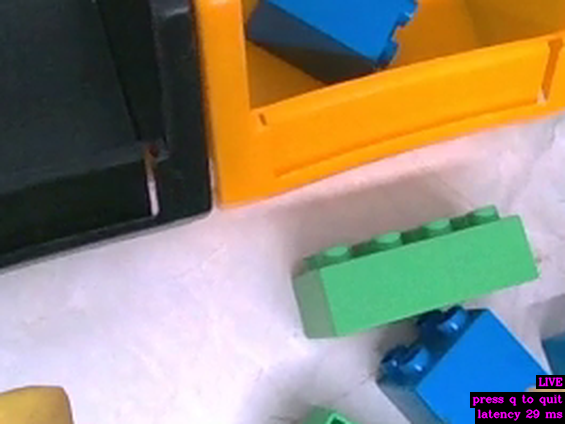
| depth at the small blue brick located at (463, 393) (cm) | 23 |
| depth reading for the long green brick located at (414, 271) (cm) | 23 |
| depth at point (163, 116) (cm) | 20 |
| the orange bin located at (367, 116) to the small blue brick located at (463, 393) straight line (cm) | 8 |
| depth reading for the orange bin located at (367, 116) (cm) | 23 |
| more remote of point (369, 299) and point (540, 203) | point (540, 203) |
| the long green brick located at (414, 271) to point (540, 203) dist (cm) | 7 |
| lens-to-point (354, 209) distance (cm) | 27 |
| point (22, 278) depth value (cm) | 24 |
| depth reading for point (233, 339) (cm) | 25 |
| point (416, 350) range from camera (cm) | 24 |
